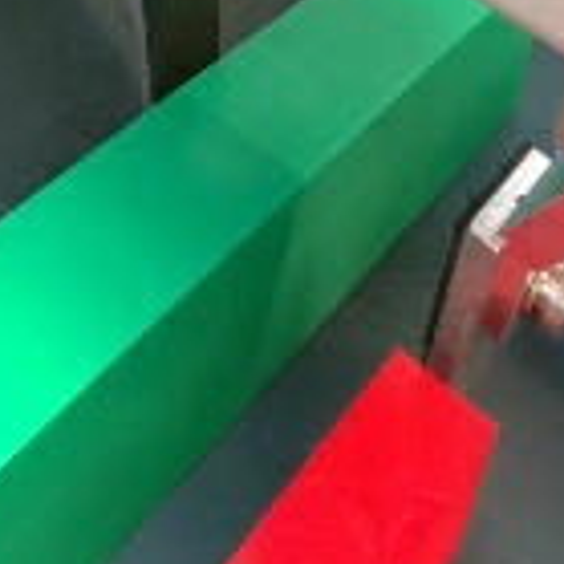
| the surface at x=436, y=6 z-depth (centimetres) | 16.4 |
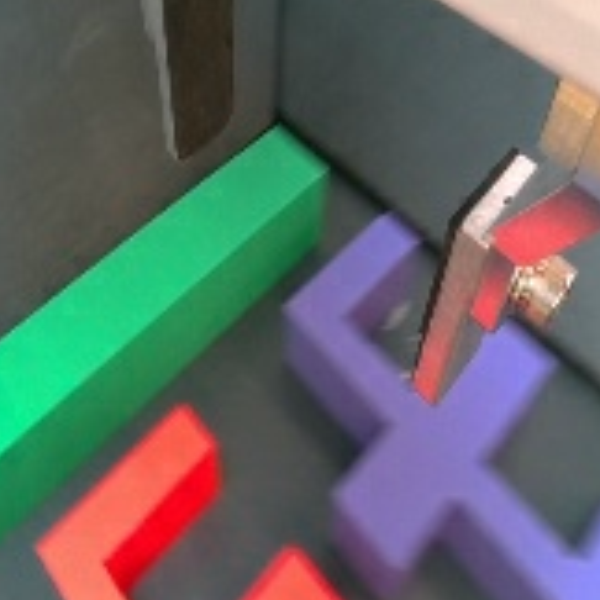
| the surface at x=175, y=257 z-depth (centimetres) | 25.9 |
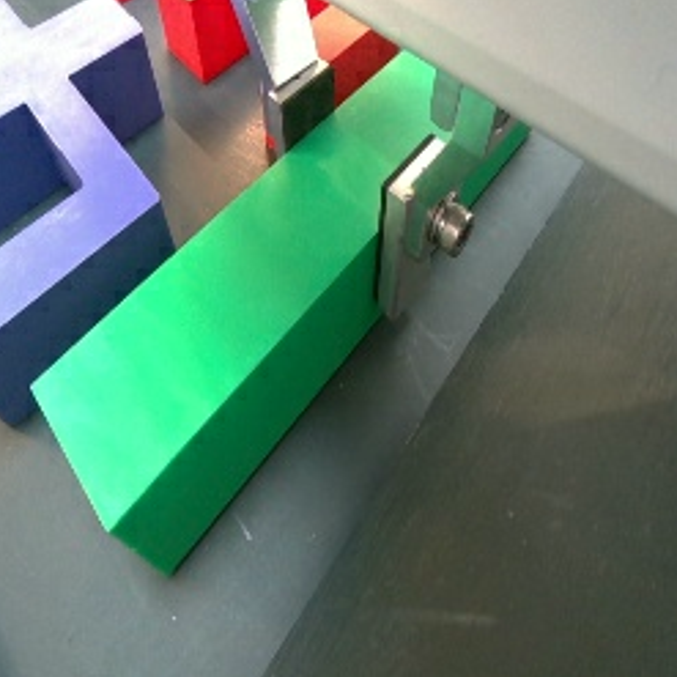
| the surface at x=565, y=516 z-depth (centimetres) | 8.4 |
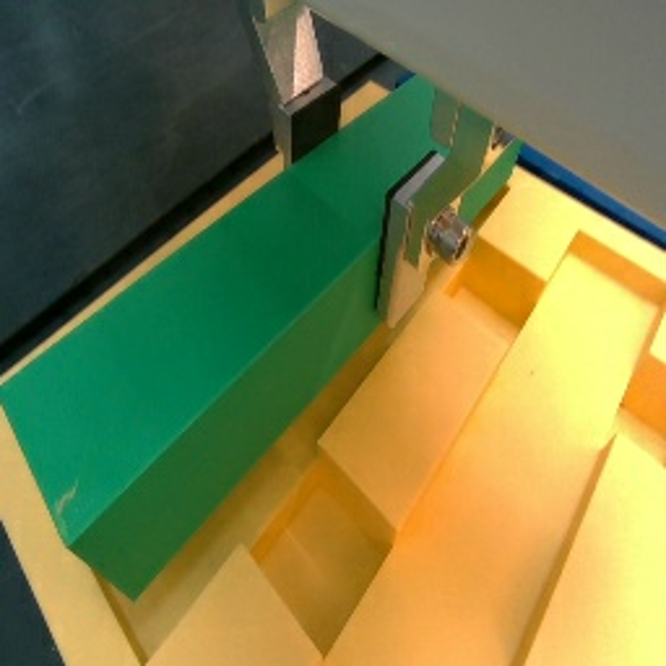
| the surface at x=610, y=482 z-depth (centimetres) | 12.7 |
